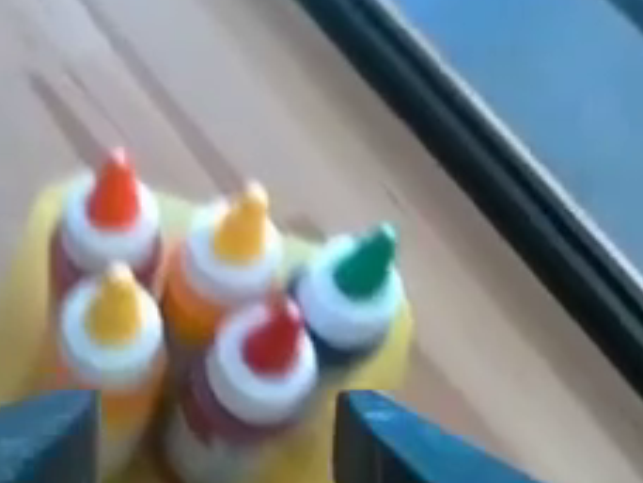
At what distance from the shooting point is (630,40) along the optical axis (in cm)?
185.2

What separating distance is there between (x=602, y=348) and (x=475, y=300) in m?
0.055

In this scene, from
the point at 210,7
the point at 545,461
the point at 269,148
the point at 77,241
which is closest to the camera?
the point at 77,241

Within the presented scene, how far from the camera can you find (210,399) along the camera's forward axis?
25.7 cm

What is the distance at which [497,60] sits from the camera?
68.18 inches

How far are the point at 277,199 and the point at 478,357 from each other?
0.105 metres

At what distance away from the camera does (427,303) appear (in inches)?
15.51

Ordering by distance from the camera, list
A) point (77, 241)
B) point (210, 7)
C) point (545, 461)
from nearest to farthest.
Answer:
point (77, 241), point (545, 461), point (210, 7)

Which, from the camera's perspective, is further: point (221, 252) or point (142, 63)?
point (142, 63)

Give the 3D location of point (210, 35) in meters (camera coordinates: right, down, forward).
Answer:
(-0.054, -0.098, 0.435)

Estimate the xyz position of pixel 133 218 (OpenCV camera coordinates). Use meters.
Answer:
(-0.053, -0.006, 0.253)

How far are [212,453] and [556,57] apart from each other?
1617 mm

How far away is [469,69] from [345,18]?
4.229 feet

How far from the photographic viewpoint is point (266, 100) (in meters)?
0.424

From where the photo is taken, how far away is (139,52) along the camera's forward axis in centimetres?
41.8

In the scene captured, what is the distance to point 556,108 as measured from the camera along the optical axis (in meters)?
1.708

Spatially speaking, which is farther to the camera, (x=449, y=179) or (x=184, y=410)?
(x=449, y=179)

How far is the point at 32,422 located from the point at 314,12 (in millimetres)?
390

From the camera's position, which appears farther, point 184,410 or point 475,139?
point 475,139

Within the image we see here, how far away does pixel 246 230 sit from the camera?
255 millimetres

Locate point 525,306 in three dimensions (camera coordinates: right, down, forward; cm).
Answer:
(8.3, 2.8, 40.8)

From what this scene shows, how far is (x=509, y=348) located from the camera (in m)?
0.394

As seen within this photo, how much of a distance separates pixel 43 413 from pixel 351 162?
0.334 meters
